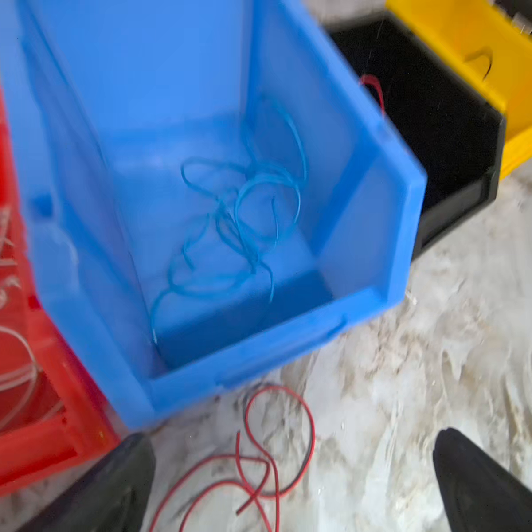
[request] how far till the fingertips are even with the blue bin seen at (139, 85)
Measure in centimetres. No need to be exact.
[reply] Approximately 19 cm.
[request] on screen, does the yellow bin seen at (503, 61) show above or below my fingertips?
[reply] In the camera image, the yellow bin seen at (503, 61) is above the fingertips.
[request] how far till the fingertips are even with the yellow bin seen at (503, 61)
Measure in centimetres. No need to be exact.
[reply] Approximately 30 cm.
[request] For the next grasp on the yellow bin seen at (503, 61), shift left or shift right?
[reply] Right, no doubt.
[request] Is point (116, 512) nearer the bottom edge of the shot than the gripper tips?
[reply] Yes.
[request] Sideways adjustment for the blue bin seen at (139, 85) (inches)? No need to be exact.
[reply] Something like 4 in left.
